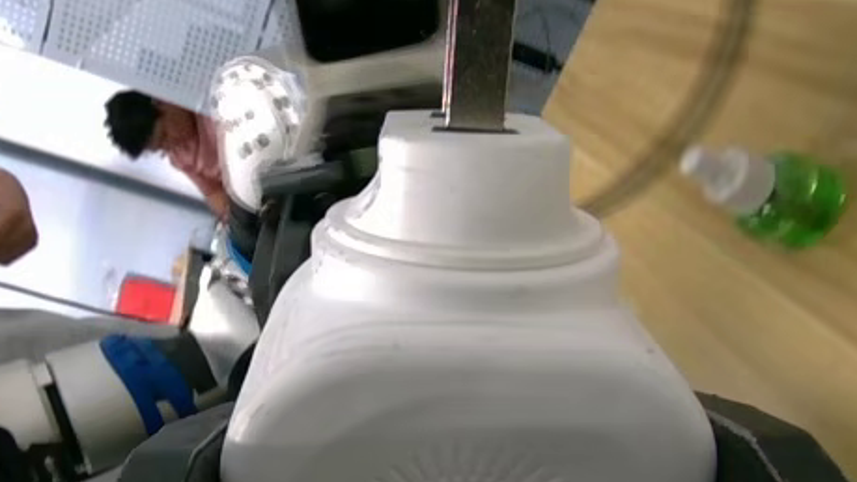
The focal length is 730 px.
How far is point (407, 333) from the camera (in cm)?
7.5
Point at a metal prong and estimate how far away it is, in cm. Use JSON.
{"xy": [478, 12], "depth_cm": 8.0}
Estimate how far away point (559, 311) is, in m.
0.079
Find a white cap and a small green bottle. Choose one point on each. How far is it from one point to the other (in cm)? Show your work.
White cap: pixel (736, 176), depth ≈ 33.8 cm
Small green bottle: pixel (786, 198), depth ≈ 34.3 cm
Difference across the image ≈ 2.8 cm
Depth difference = 34.3 − 33.8 = 0.5 cm
Straight-line distance = √(difference across the image² + depth difference²) = √(2.8² + 0.5²) = 2.8 cm
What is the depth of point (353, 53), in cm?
19.2
